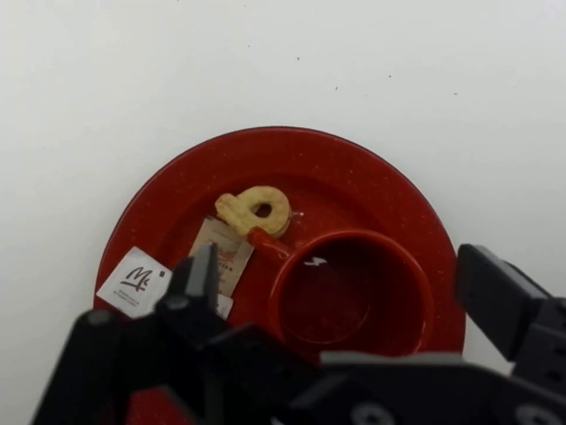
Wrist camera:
(1) Estimate how far from the lens the cup at 341,289 is. Roughly is fine.
Solution: Roughly 0.32 meters.
(2) Depth reading at pixel 194,113? Roughly is fine.
Solution: Roughly 0.32 meters.
(3) Can you tell how far pixel 421,91 is from the camera? Roughly is fine.
Solution: Roughly 0.34 meters.
(4) Guess how far pixel 326,61 is from the lens. Roughly is fine.
Solution: Roughly 0.33 meters.
(5) Camera-to-pixel 449,222 range? Roughly is fine.
Solution: Roughly 0.34 meters.
